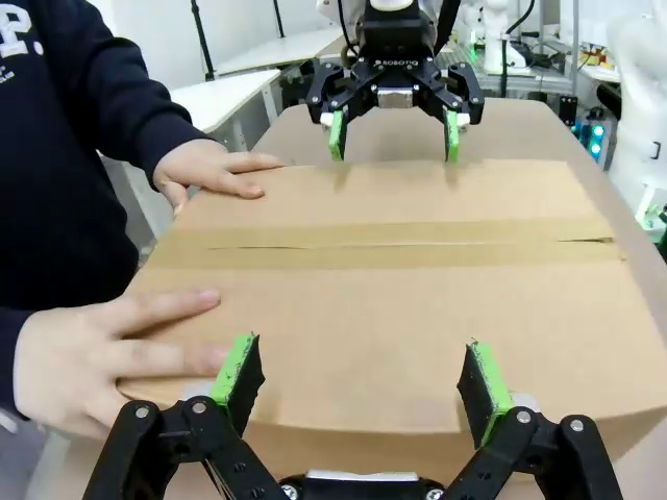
How far does the camera sit from the lid at column 386, row 198?
0.287 meters
Estimate how far from the lens pixel column 478, row 227 is.
0.244 meters
How far does pixel column 228, row 417 lie from the point of view of this shot?
0.103 meters
